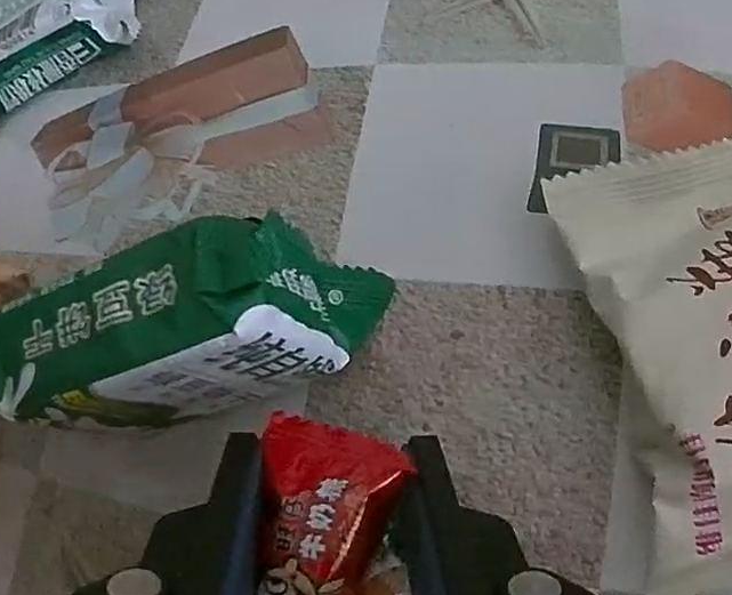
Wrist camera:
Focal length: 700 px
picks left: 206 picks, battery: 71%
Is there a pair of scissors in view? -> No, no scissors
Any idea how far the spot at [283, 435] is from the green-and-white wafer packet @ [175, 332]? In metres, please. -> 0.025
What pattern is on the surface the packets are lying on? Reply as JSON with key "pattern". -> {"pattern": "checkered"}
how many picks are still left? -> 206 picks
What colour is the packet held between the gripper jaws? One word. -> Red
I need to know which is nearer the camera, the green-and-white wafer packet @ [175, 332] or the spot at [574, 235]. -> green-and-white wafer packet @ [175, 332]
